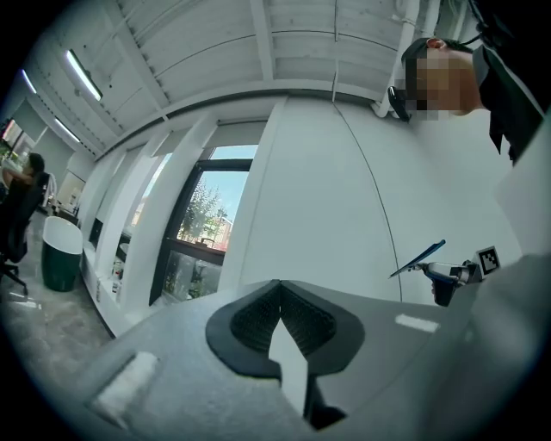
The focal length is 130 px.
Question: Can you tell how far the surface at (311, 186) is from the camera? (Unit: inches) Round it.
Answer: About 26 in.

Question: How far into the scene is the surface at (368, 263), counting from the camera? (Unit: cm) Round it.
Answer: I'd estimate 49 cm.

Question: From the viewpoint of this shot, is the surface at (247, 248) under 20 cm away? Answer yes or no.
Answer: No.

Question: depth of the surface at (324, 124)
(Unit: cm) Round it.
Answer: It's 88 cm away.

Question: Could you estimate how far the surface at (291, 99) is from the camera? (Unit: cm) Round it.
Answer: It's 111 cm away.

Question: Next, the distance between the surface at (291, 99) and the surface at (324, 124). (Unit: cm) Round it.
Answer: ~61 cm

